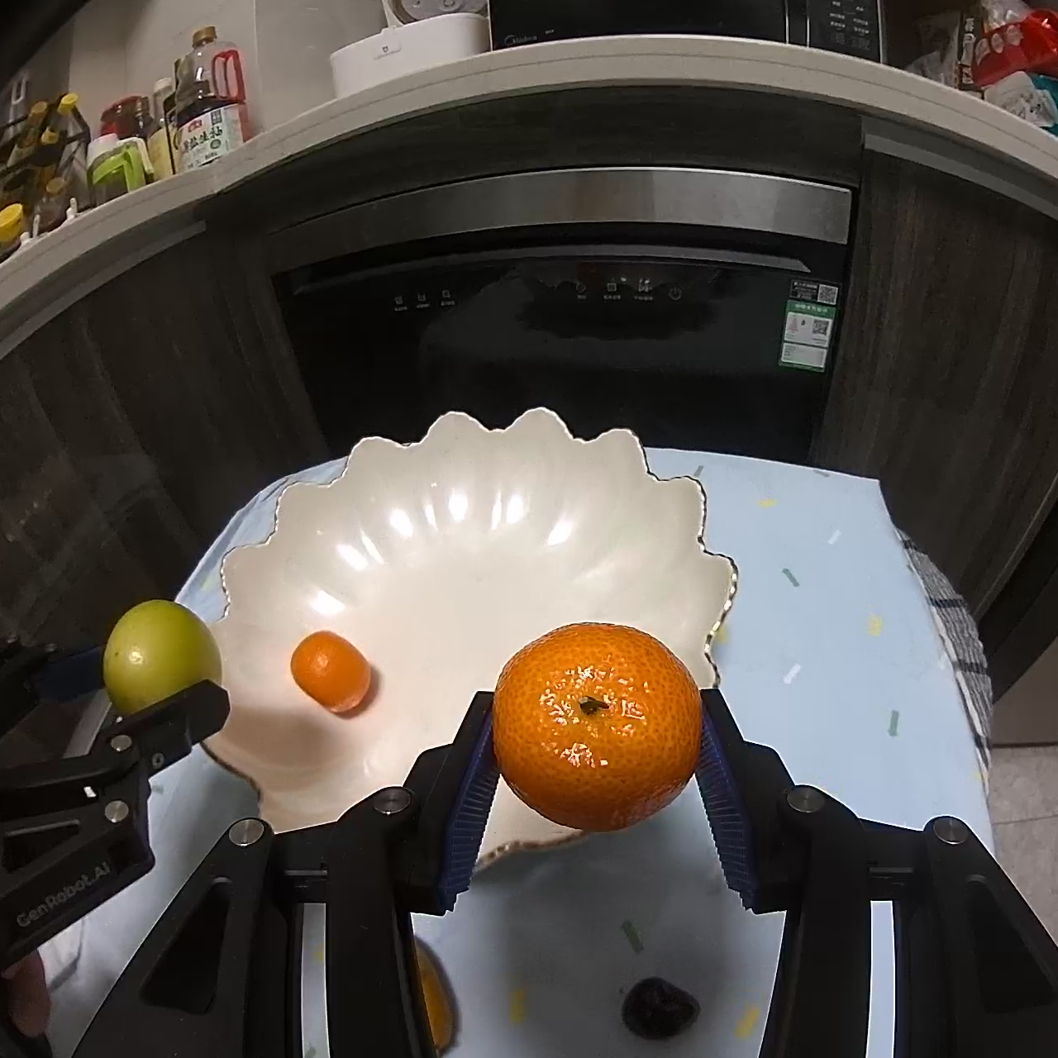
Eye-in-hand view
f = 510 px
**Would the green fruit at <161, 655> be cut away before the middle if you cropped the photo bit by bit from its right side?
A: yes B: no**
B

**If I poke the pale blue speckled cloth at <821, 629> on its left side, will it slide toward the centre of the photo?
A: no B: yes**
A

